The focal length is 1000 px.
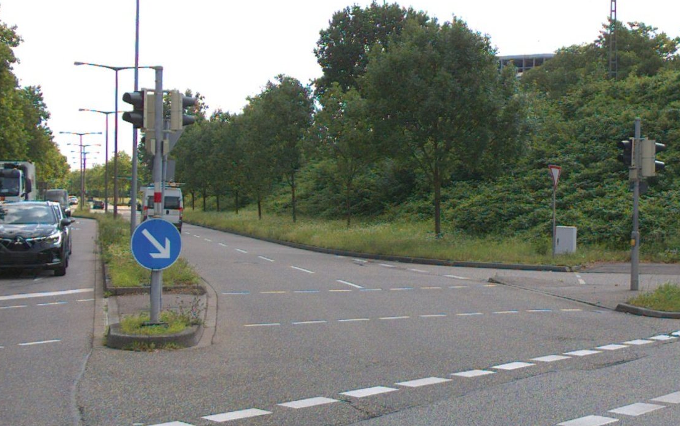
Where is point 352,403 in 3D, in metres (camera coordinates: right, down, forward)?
(0.11, 1.49, 8.24)

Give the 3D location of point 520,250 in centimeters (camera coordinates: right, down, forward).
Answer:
(603, 120, 3298)

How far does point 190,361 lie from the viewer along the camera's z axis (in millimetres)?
10564

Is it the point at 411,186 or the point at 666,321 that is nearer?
the point at 666,321

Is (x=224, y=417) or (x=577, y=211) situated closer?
(x=224, y=417)

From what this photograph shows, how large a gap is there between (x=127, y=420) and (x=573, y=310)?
967 centimetres

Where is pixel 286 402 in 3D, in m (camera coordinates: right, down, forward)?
(-0.43, 1.48, 8.27)

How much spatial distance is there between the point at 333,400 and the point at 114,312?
26.2ft

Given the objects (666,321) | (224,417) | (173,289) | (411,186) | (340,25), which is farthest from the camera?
(340,25)

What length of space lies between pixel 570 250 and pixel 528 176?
1024 centimetres

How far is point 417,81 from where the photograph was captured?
37.5 meters

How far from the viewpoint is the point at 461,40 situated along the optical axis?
37.4m

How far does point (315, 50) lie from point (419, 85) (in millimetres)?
35724

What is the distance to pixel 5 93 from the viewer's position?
50364 millimetres

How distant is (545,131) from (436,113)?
11.4 metres

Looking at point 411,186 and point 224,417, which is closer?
point 224,417

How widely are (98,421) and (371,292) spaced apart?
464 inches

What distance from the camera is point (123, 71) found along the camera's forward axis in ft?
225

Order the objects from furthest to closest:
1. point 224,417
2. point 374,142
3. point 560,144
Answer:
point 560,144 → point 374,142 → point 224,417

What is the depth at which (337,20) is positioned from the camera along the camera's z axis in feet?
239

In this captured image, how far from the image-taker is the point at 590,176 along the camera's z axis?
3921 centimetres

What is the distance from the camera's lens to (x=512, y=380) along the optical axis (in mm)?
9140

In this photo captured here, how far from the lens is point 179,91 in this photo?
651 inches
